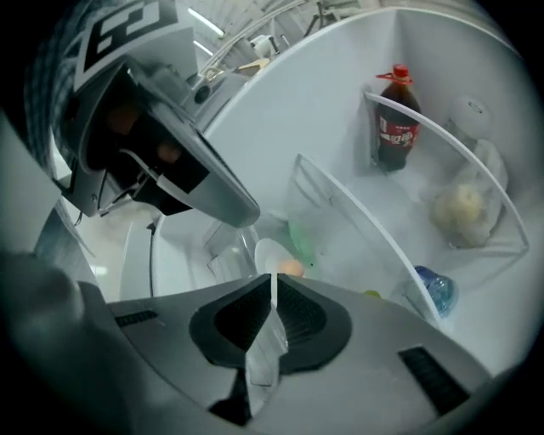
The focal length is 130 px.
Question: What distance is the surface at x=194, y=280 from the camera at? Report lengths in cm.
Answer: 22.9 centimetres

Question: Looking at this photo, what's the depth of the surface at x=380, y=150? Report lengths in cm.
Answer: 29.3 centimetres

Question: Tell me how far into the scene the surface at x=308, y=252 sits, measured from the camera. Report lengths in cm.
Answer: 32.5 centimetres

